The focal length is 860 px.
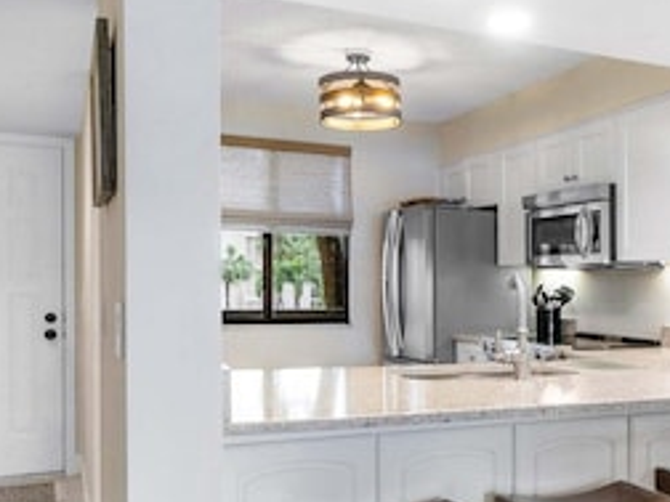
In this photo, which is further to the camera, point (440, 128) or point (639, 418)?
point (440, 128)

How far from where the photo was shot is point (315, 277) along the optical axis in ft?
19.1

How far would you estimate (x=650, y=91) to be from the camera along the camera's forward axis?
3941 mm

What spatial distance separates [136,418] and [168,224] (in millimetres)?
398

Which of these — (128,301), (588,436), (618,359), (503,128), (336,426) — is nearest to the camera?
(128,301)

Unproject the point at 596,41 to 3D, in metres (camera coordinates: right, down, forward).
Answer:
(0.96, -0.76, 3.04)

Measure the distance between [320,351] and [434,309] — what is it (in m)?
0.96

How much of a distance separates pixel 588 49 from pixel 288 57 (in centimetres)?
174

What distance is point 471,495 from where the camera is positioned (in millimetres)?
2402

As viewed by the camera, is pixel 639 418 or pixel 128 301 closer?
pixel 128 301

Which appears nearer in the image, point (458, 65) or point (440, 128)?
point (458, 65)

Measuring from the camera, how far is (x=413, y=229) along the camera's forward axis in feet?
17.7

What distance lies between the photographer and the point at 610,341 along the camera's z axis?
4.71 m

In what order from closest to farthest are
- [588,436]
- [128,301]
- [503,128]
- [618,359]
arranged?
[128,301] < [588,436] < [618,359] < [503,128]

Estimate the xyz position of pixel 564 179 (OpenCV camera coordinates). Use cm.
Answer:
(127, -39, 461)

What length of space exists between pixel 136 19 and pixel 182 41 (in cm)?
9

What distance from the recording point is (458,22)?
287 centimetres

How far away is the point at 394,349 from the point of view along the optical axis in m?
5.51

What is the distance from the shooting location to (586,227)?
14.2 ft

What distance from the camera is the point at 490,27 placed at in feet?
9.58

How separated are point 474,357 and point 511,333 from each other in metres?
0.67

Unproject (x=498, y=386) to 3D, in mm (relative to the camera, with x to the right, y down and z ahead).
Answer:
(544, 447, 2770)

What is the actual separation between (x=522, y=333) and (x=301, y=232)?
282 cm
